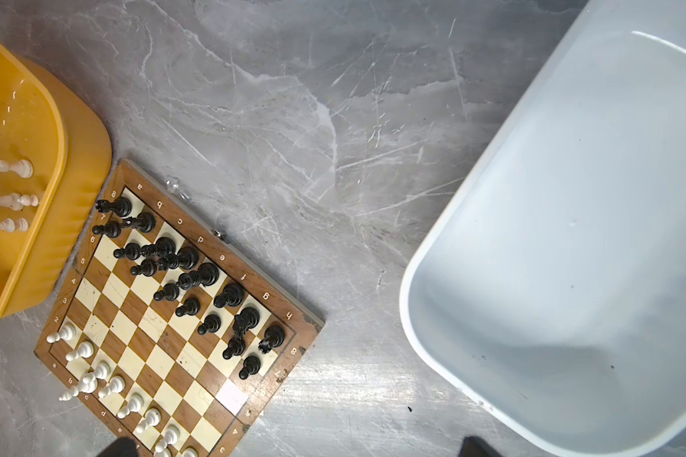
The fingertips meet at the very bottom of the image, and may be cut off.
how much to move the arm left or right and up or down so it lines up with the white tray at pixel (600, 237)
A) 8.3 inches left and 0.1 inches up
B) 8.3 inches right and 0.1 inches up
B
Distance the end effector must still advance to draw even with the white tray at pixel (600, 237)?
A) 11.2 inches
B) 21.6 inches
C) 5.8 inches
C
